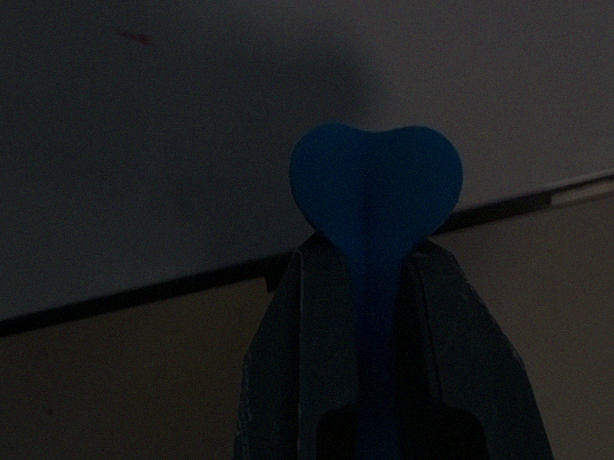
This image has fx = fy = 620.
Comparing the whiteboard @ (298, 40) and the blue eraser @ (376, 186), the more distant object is the whiteboard.
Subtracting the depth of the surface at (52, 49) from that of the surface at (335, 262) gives -0.044 m.
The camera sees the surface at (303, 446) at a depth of 0.073 m.
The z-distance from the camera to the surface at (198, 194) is 0.155 m.
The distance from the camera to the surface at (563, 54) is 0.136 m.
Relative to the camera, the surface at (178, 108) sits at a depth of 0.150 m.
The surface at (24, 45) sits 0.147 m from the camera.
